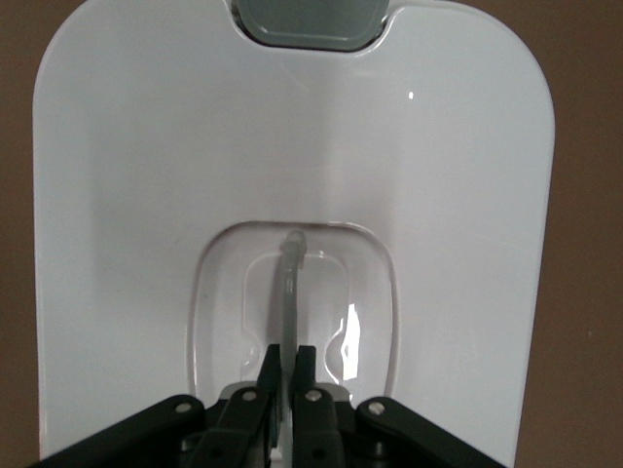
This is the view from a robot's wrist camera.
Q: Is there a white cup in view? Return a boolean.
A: False
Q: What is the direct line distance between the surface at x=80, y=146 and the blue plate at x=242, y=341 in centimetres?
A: Not found.
